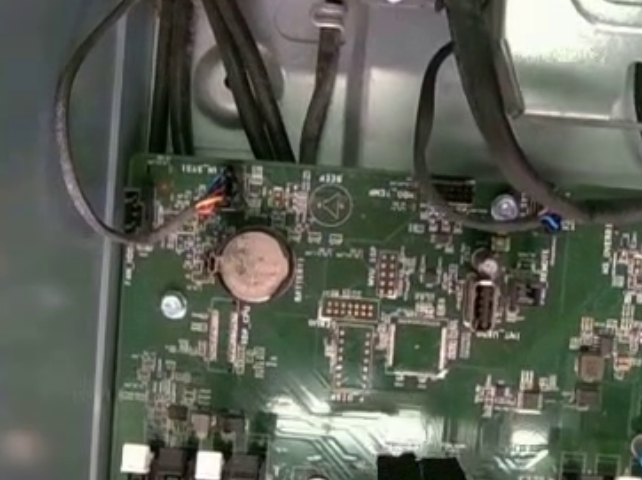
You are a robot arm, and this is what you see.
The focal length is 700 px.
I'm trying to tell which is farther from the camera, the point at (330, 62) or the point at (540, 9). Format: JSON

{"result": "point at (330, 62)"}

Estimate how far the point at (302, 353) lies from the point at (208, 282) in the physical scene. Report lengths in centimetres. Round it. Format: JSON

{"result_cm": 3}

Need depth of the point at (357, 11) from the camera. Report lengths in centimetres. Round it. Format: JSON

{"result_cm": 21}

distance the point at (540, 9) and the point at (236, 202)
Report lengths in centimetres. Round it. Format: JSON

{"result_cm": 11}

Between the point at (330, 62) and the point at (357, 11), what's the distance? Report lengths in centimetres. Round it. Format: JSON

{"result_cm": 2}

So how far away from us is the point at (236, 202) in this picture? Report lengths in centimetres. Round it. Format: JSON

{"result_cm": 21}

